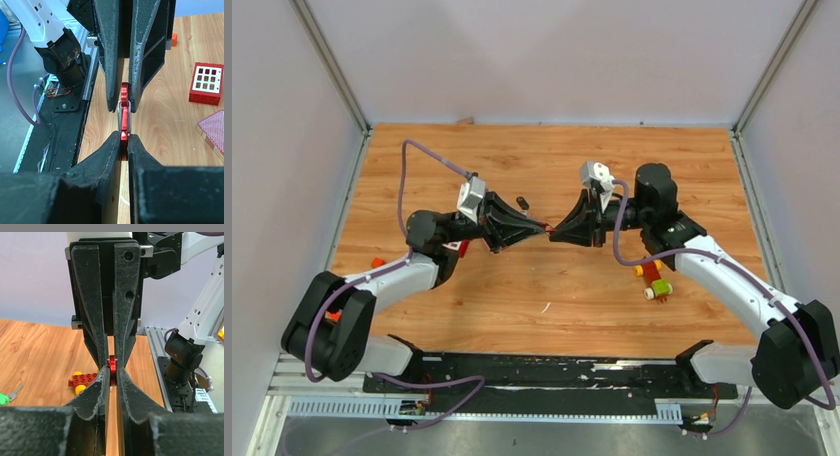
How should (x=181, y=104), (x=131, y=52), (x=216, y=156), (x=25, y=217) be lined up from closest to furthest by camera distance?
(x=25, y=217)
(x=131, y=52)
(x=216, y=156)
(x=181, y=104)

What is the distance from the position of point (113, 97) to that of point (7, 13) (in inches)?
35.35

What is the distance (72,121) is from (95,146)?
9.2cm

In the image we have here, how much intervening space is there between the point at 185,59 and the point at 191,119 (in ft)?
0.608

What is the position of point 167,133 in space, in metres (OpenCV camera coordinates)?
(0.117, 0.044, 0.422)

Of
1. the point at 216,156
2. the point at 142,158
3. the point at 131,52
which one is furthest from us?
the point at 216,156

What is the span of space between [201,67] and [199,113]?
11.1cm

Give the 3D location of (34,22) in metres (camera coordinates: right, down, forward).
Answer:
(-0.144, -0.169, 0.404)

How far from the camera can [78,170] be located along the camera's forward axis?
0.083 meters

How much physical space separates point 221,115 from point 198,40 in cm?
26.8

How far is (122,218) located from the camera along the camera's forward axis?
0.064 m

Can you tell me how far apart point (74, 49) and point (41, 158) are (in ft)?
0.824

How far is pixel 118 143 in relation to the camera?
0.119m

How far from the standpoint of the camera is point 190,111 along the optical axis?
0.437 meters

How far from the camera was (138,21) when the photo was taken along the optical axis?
13.2cm

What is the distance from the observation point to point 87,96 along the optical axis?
20.87 inches

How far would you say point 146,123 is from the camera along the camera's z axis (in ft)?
1.475

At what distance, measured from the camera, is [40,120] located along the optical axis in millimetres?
524

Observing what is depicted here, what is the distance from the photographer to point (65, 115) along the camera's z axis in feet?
1.691

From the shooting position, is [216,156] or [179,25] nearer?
[216,156]

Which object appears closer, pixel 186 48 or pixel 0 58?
pixel 186 48

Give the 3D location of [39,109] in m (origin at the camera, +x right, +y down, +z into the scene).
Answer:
(-0.183, -0.006, 0.548)

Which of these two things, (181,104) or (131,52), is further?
(181,104)
